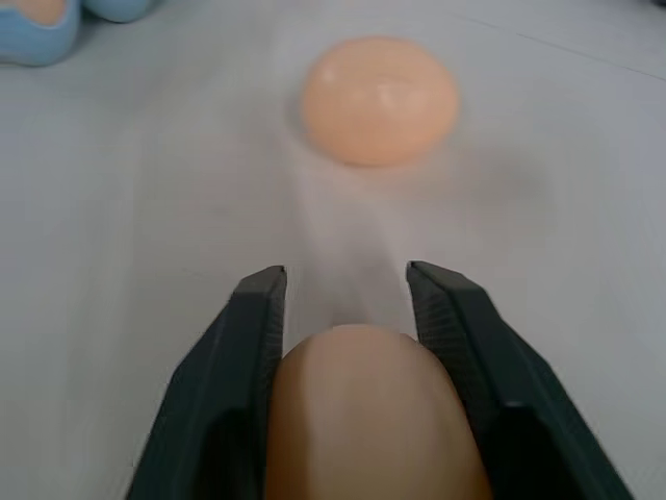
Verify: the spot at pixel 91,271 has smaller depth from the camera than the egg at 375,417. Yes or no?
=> no
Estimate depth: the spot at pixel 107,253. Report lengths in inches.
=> 4.8 inches
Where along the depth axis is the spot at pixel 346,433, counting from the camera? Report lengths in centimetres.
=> 6.2 centimetres
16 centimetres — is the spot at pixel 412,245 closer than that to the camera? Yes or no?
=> yes
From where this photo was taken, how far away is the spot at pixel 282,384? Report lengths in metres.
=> 0.072 metres
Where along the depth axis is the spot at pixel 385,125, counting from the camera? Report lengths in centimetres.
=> 12.5 centimetres
